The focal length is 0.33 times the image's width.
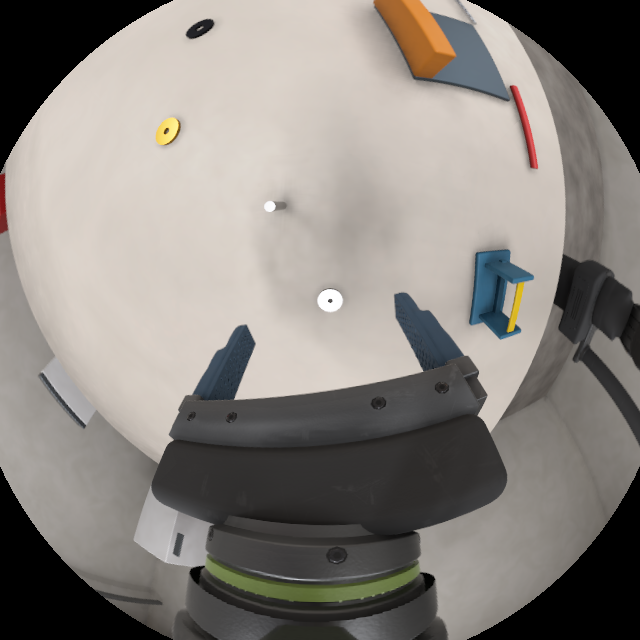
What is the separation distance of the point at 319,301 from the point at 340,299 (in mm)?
22

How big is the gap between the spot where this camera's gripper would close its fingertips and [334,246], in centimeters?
8.6

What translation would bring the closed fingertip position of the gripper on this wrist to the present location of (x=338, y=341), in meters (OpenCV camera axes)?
(0.023, 0.026, 0.103)

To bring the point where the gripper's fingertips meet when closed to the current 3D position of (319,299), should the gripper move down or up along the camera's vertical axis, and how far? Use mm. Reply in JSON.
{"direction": "up", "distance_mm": 22}

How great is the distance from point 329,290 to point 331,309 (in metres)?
0.023

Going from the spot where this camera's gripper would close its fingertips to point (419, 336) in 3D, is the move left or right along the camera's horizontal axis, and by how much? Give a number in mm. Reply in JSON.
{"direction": "right", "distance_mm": 52}

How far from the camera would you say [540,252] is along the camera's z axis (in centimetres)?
17.5

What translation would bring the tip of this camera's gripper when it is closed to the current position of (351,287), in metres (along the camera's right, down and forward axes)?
(0.033, -0.035, 0.066)

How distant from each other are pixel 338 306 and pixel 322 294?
22 mm

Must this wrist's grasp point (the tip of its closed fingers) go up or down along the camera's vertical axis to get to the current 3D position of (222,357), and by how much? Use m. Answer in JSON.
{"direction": "down", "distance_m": 0.023}

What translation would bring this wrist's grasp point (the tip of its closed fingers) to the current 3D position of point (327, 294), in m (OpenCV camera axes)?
(0.008, -0.027, 0.066)

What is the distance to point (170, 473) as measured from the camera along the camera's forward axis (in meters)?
0.045

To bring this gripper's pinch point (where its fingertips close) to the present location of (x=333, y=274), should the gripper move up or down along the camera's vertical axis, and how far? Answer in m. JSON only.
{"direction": "up", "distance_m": 0.047}

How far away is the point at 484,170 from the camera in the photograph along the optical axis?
14.0 cm

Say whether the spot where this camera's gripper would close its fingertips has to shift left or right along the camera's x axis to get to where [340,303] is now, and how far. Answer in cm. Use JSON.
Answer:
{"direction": "right", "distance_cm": 2.2}

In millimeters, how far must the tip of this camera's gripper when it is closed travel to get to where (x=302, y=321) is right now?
91

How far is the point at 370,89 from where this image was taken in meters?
0.110

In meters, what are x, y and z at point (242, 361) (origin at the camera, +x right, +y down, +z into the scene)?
(-0.054, 0.029, 0.139)

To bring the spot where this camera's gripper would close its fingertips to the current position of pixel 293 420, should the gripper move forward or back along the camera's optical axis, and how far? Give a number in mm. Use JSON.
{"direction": "back", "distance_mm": 94}

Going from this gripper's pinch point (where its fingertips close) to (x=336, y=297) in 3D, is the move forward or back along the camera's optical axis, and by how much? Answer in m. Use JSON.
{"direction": "forward", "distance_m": 0.068}
